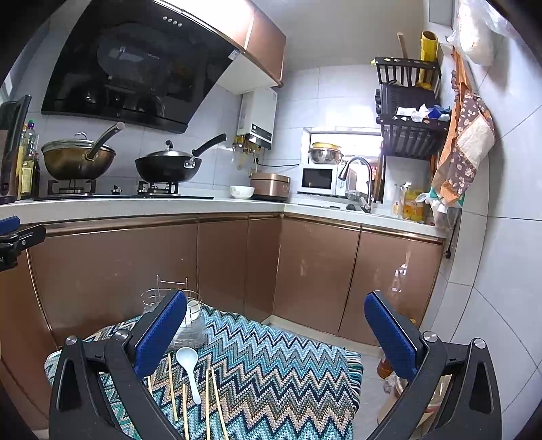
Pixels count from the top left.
Of the white spoon and the point at (267, 84), which has the smaller depth? the white spoon
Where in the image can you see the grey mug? There isn't a grey mug in this view.
camera to the zigzag-patterned cloth located at (271, 372) distance pls roughly 38.0 centimetres
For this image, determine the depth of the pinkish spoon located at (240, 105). There isn't a pinkish spoon in this view.
